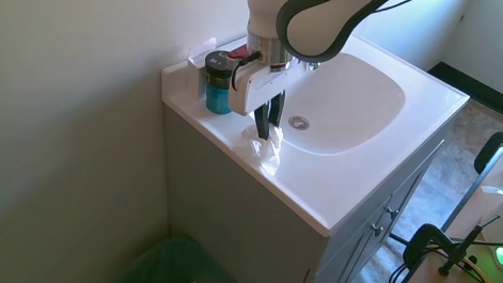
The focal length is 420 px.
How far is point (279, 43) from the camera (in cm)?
68.4
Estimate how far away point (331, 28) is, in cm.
55.5
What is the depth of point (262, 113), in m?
0.778
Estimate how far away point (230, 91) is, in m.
0.704
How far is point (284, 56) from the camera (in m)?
0.701
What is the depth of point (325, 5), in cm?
54.6
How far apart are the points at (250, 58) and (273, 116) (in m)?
0.171
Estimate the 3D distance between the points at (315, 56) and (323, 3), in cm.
7.1
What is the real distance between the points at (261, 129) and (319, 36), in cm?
29.1
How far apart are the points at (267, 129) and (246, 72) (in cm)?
15.7
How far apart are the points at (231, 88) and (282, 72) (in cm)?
11.3
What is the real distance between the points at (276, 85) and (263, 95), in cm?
3.7
